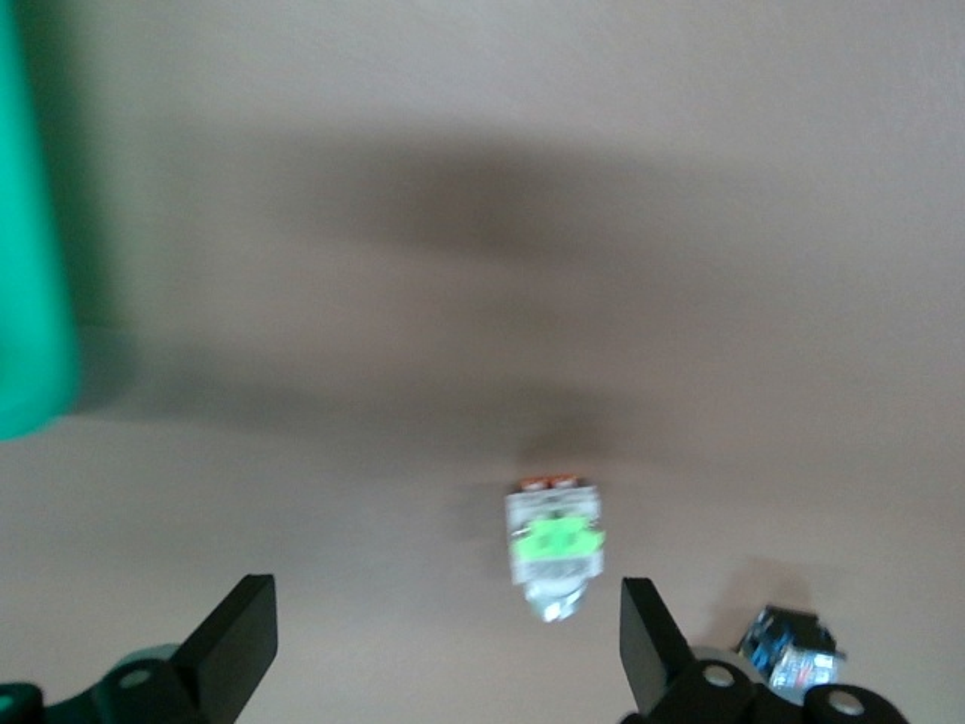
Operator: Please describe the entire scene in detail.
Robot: The view looks down on a plain greyish-beige surface marked by soft, blurry shadows. Two black gripper fingers extend from the bottom edge, with a small translucent object bearing a bright green patch lying just beyond the gap between them. A small dark, shiny object with blue areas lies beside the right finger, and part of a smooth green object enters at the left edge.
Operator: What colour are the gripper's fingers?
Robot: Black.
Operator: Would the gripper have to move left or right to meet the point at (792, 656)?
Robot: right
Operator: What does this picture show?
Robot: The picture shows a black two-fingered gripper above a pale surface on which a few small, shiny objects lie, with part of a green object visible at the left.
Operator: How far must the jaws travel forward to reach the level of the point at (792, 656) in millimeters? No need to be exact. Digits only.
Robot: 124
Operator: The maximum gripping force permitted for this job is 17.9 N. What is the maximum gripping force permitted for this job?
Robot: The maximum permitted gripping force is 17.9 N.
